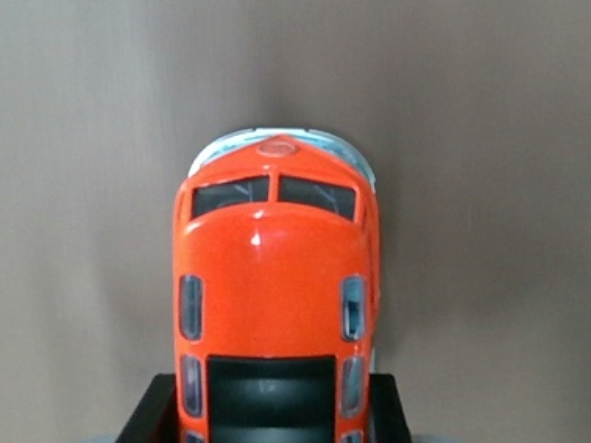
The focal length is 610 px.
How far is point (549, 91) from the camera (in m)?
0.164
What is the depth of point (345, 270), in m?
0.127
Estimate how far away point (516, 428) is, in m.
0.181
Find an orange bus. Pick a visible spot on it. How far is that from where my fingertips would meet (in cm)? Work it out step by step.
Where the fingertips would meet: at (272, 405), depth ≈ 16.4 cm
Orange bus: at (276, 209), depth ≈ 12.5 cm
Ahead = object depth − fingertip depth = 12.5 − 16.4 = -3.9 cm
Right of the fingertips ≈ 0.3 cm
Down from the fingertips ≈ -5.5 cm
Distance = √(ahead² + right² + down²) = √((-3.9)² + 0.3² + (-5.5)²) = 6.7 cm
